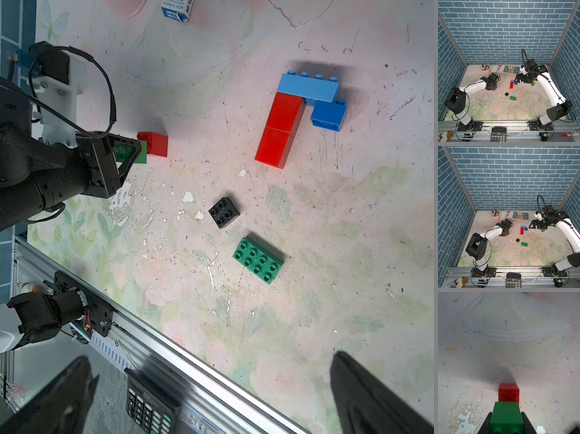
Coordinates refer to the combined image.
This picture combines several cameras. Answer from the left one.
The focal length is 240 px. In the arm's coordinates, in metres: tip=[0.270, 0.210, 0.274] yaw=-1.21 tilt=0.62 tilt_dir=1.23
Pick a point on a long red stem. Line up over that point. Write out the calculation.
Long red stem: at (279, 129)
Where the gripper would land: (301, 250)
Offset right in the image ≈ -0.025 m
Offset up in the image ≈ 0.141 m
Image right, in the arm's axes = (cos(yaw), sin(yaw)) = (cos(-1.21), sin(-1.21)) = (0.353, -0.936)
Image up, in the arm's axes = (-sin(yaw), cos(yaw)) = (0.936, 0.353)
Move = offset right * image right + offset up * image up = -0.025 * (0.353, -0.936) + 0.141 * (0.936, 0.353) = (0.123, 0.073) m
Target = tip + move = (0.270, 0.210) + (0.123, 0.073) = (0.393, 0.283) m
Length of the move = sqrt(0.123^2 + 0.073^2) = 0.143 m
Already lined up (within 0.02 m)? 0.143 >= 0.02, so no
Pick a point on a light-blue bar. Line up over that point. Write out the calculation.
Light-blue bar: at (307, 88)
Where the gripper would land: (301, 250)
Offset right in the image ≈ 0.006 m
Offset up in the image ≈ 0.180 m
Image right, in the arm's axes = (cos(yaw), sin(yaw)) = (cos(-1.21), sin(-1.21)) = (0.353, -0.936)
Image up, in the arm's axes = (-sin(yaw), cos(yaw)) = (0.936, 0.353)
Move = offset right * image right + offset up * image up = 0.006 * (0.353, -0.936) + 0.180 * (0.936, 0.353) = (0.171, 0.058) m
Target = tip + move = (0.270, 0.210) + (0.171, 0.058) = (0.441, 0.268) m
Length of the move = sqrt(0.171^2 + 0.058^2) = 0.181 m
Already lined up (within 0.02 m)? 0.181 >= 0.02, so no
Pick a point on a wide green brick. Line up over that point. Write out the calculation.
Wide green brick: at (258, 259)
Where the gripper would land: (301, 250)
Offset right in the image ≈ -0.052 m
Offset up in the image ≈ -0.014 m
Image right, in the arm's axes = (cos(yaw), sin(yaw)) = (cos(-1.21), sin(-1.21)) = (0.353, -0.936)
Image up, in the arm's axes = (-sin(yaw), cos(yaw)) = (0.936, 0.353)
Move = offset right * image right + offset up * image up = -0.052 * (0.353, -0.936) + (-0.014) * (0.936, 0.353) = (-0.031, 0.044) m
Target = tip + move = (0.270, 0.210) + (-0.031, 0.044) = (0.239, 0.254) m
Length of the move = sqrt((-0.031)^2 + 0.044^2) = 0.054 m
Already lined up (within 0.02 m)? 0.054 >= 0.02, so no
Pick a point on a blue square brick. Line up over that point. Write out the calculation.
Blue square brick: at (328, 116)
Where the gripper would land: (301, 250)
Offset right in the image ≈ 0.027 m
Offset up in the image ≈ 0.149 m
Image right, in the arm's axes = (cos(yaw), sin(yaw)) = (cos(-1.21), sin(-1.21)) = (0.353, -0.936)
Image up, in the arm's axes = (-sin(yaw), cos(yaw)) = (0.936, 0.353)
Move = offset right * image right + offset up * image up = 0.027 * (0.353, -0.936) + 0.149 * (0.936, 0.353) = (0.149, 0.027) m
Target = tip + move = (0.270, 0.210) + (0.149, 0.027) = (0.419, 0.237) m
Length of the move = sqrt(0.149^2 + 0.027^2) = 0.151 m
Already lined up (within 0.02 m)? 0.151 >= 0.02, so no
